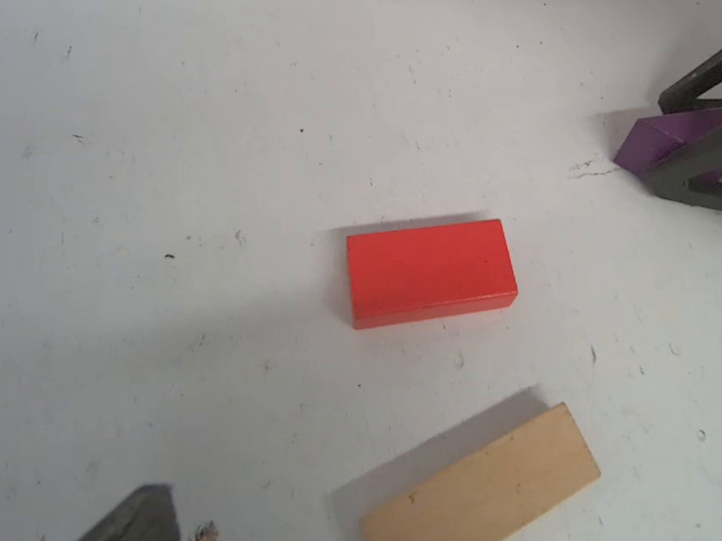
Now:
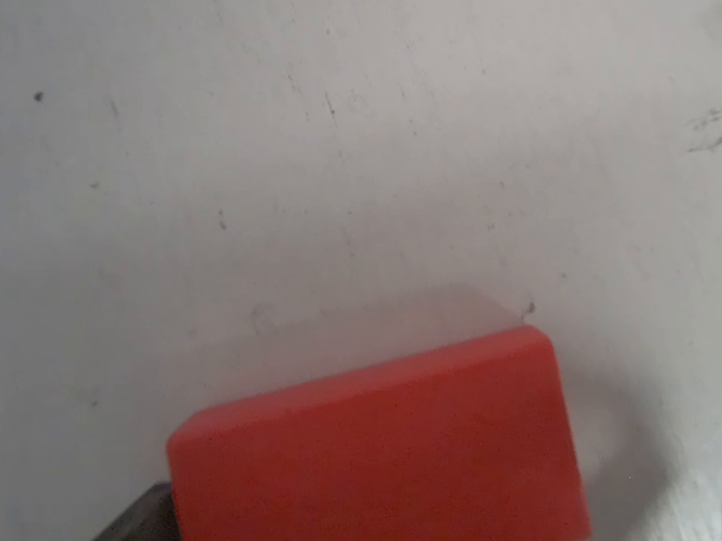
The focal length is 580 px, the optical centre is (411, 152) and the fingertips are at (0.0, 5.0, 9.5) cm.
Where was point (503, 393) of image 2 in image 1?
[484, 231]
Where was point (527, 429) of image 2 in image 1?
[490, 248]
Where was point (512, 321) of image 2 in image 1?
[490, 228]
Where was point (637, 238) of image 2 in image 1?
[546, 207]
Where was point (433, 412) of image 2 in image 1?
[454, 233]
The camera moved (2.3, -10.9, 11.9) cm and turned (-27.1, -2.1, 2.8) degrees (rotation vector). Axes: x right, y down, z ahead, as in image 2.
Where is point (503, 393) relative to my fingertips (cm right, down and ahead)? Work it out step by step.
In image 1: (484, 231)
Lens distortion: small
Corrected for the turn = (484, 231) rotated by (27.1, 2.1, -2.8) degrees = (507, -56)
Parallax in y = -56 - 393 = -449 px
Pixels from centre = -56 - 152 = -208 px
Depth = (focal length * move down - pixels from centre * move ahead) / parallax = (580 * (-10.9) - (-208) * 11.9) / (-449) = (-6322 - (-2475.2)) / (-449) = -3846.8 / (-449) = 8.6 cm
Right of the camera: about 1.3 cm
Down from the camera: about 3.3 cm
From the fingertips = (right, down, depth) - fingertips = (1.3, 3.3, 8.6) - (0.0, 5.0, 9.5) = (1.3, -1.7, -0.9) cm
Between the fingers? no
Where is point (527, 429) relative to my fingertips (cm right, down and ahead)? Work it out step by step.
In image 1: (490, 248)
Lens distortion: small
Corrected for the turn = (490, 248) rotated by (27.1, 2.1, -2.8) degrees = (513, -38)
Parallax in y = -38 - 429 = -467 px
Pixels from centre = -38 - 152 = -190 px
Depth = (focal length * move down - pixels from centre * move ahead) / parallax = (580 * (-10.9) - (-190) * 11.9) / (-467) = (-6322 - (-2261)) / (-467) = -4061 / (-467) = 8.7 cm
Right of the camera: about 1.7 cm
Down from the camera: about 3.9 cm
From the fingertips = (right, down, depth) - fingertips = (1.7, 3.9, 8.7) - (0.0, 5.0, 9.5) = (1.7, -1.1, -0.8) cm
Between the fingers? maybe
